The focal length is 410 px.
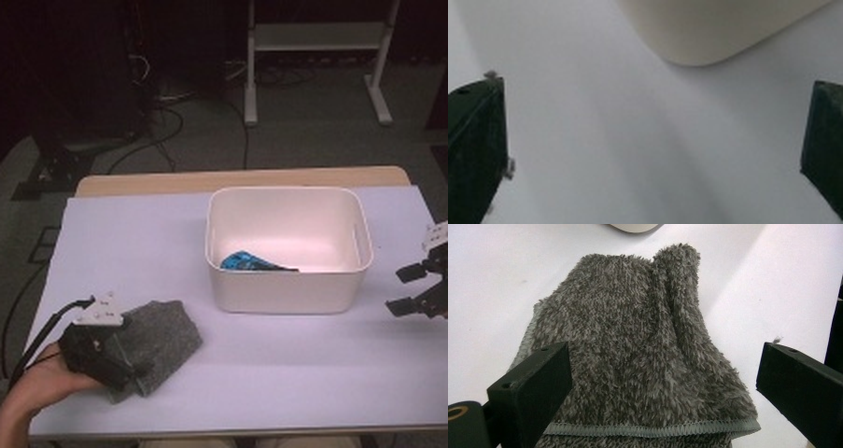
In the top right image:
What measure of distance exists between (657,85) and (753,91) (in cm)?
5.0

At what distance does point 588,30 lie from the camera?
238 mm

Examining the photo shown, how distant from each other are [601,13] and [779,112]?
11.4cm

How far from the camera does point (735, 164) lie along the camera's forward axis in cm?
20.6

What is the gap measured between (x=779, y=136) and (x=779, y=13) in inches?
2.35

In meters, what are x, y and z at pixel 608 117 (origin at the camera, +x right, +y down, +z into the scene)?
(-0.020, 0.003, 0.221)

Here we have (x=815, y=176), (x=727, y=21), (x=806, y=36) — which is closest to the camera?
(x=815, y=176)

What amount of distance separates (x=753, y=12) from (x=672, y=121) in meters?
0.071

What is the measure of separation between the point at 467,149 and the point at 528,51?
0.172 meters

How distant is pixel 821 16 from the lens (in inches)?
8.72

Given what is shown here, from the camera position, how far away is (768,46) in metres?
0.221

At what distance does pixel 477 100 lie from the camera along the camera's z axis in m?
0.083

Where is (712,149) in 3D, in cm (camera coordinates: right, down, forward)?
(3.3, 1.8, 21.0)

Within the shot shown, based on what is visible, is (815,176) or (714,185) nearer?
(815,176)

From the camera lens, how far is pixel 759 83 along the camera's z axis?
21.6cm

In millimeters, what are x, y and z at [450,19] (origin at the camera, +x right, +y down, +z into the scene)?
(-127, -60, 253)

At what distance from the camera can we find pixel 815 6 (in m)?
0.204

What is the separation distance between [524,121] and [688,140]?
0.091 m

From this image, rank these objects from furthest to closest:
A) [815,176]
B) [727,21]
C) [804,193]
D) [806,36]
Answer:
[806,36] > [804,193] > [727,21] > [815,176]

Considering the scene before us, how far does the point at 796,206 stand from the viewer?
197 millimetres

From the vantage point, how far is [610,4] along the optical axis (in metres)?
0.241

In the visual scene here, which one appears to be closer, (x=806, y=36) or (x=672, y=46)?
(x=672, y=46)

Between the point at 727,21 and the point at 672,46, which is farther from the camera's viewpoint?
the point at 672,46
